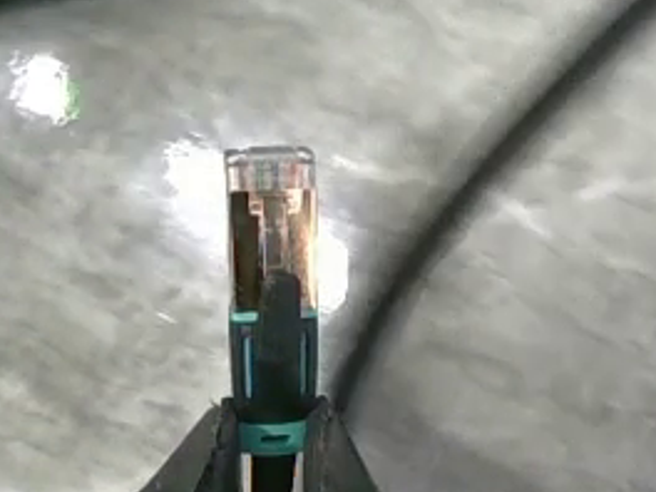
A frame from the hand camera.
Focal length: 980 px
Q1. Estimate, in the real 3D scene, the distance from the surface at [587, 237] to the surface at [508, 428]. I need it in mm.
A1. 36mm

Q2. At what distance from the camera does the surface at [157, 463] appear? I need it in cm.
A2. 18.7cm

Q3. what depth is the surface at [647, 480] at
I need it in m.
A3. 0.165m

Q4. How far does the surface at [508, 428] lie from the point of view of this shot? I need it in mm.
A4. 169mm

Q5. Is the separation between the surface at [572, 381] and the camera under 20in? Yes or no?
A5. yes

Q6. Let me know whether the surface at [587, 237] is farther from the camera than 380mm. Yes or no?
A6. no

